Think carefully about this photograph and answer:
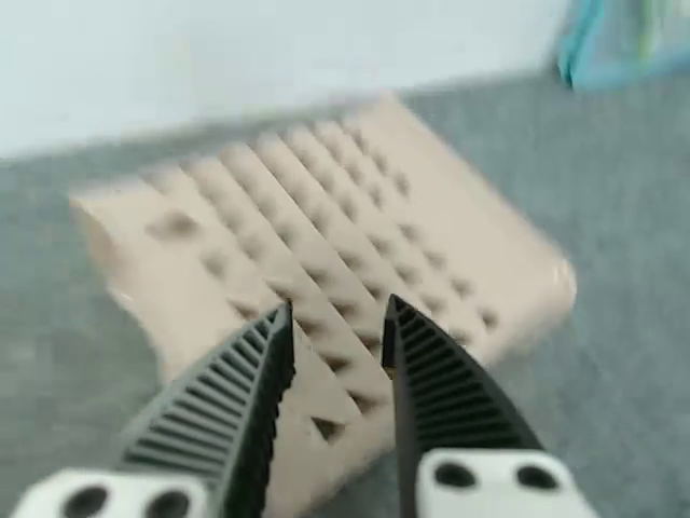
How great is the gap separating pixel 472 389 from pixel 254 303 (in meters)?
0.120

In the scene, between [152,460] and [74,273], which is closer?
[152,460]

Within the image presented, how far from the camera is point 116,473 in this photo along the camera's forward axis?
2.99 inches

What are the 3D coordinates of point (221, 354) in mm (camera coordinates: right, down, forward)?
(-25, 22, 110)

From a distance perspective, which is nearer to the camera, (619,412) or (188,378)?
(188,378)

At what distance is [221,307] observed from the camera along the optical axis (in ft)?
0.651

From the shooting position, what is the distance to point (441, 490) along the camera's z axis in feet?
0.236

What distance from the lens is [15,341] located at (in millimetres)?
223

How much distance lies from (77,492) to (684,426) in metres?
0.279

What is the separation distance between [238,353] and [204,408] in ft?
0.065

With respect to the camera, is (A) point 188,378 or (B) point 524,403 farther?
(B) point 524,403

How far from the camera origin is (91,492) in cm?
7.2

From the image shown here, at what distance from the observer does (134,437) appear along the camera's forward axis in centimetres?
8.5

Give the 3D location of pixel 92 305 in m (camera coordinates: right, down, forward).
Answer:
(-0.118, 0.025, 0.239)

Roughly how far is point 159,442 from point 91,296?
181 mm

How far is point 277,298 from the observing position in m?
0.205

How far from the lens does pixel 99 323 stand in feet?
0.767
